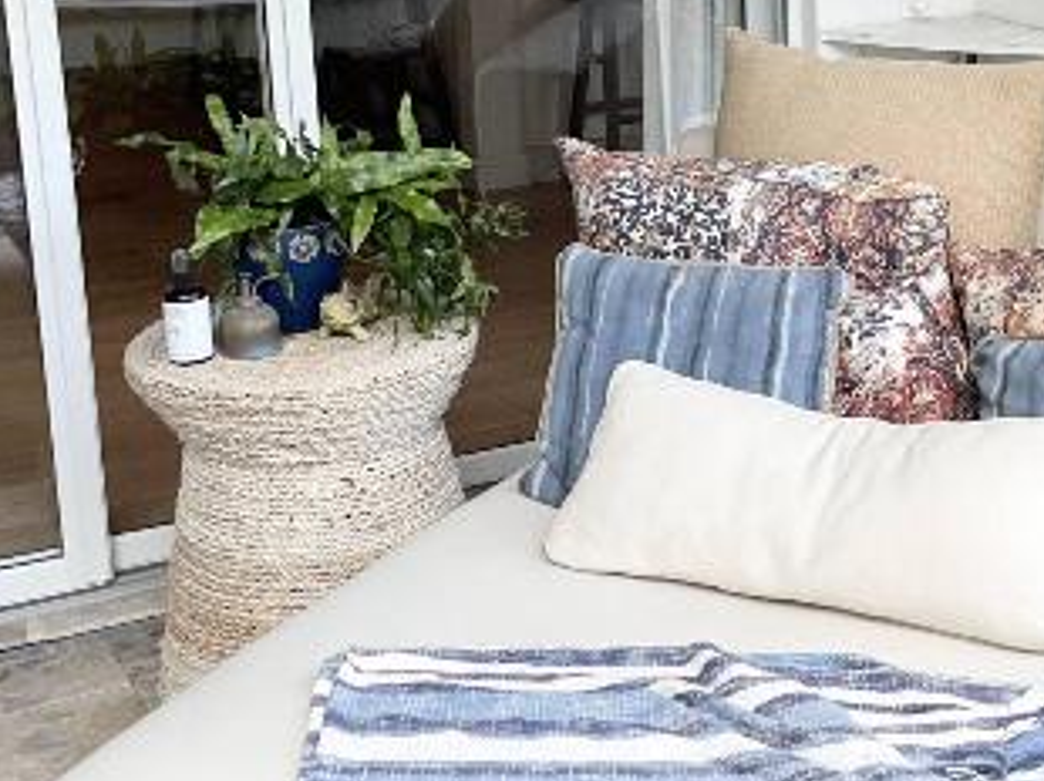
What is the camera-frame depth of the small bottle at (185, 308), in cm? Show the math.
Edge pixels: (183, 250), (192, 367)
True span across the view ≈ 16.1 cm
Span in pixels = √((192 - 183)² + (367 - 250)²) = 117 px
Focal length ≈ 1940 px
Depth = focal length × true span / span in pixels = 1940 × 16.1 / 117 = 267.0 cm
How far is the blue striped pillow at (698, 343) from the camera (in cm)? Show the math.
Edge pixels: (545, 381), (832, 381)
True span across the view ≈ 38.0 cm
Span in pixels = 832 - 545 = 287 px
Depth = focal length × true span / span in pixels = 1940 × 38.0 / 287 = 256.9 cm
